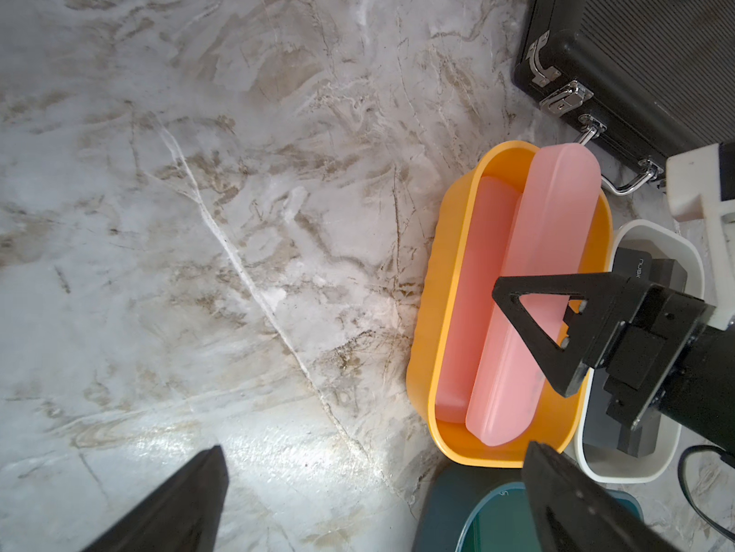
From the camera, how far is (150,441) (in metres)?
0.222

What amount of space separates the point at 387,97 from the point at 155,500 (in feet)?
0.961

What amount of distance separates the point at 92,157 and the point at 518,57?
1.222 feet

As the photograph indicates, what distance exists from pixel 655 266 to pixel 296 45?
39.9 cm

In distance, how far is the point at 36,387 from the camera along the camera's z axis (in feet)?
0.660

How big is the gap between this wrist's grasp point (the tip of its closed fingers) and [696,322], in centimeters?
15.5

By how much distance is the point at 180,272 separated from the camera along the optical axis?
0.227 meters

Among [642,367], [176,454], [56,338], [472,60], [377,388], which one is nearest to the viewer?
[642,367]

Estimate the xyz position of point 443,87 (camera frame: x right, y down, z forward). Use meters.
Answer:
(0.072, -0.166, 0.297)

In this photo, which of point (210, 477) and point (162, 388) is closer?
point (210, 477)

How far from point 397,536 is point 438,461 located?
7.5cm

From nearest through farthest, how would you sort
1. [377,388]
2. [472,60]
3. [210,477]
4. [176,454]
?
1. [210,477]
2. [176,454]
3. [377,388]
4. [472,60]

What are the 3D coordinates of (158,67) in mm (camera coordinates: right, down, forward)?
(-144, -134, 222)

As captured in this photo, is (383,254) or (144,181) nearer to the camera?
(144,181)

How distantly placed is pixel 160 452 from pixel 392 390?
185mm

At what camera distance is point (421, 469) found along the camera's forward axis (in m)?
0.295

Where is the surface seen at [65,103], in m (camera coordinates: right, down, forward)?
(-0.192, -0.103, 0.206)

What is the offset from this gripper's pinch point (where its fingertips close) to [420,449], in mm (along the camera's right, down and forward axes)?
(49, 104, 201)

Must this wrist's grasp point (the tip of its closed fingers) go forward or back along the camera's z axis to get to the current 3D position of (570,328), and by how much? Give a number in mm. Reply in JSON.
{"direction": "forward", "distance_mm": 73}

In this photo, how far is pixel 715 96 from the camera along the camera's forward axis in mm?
336

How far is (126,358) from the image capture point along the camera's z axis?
0.711 ft

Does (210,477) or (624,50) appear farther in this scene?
(624,50)

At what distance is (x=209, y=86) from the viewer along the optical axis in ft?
0.763

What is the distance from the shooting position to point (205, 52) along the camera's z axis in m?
0.232

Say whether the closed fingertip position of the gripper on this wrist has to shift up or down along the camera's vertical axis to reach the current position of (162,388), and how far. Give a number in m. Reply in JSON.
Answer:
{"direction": "down", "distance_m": 0.022}

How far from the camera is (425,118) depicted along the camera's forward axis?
292mm

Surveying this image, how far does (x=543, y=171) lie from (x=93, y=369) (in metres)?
0.335
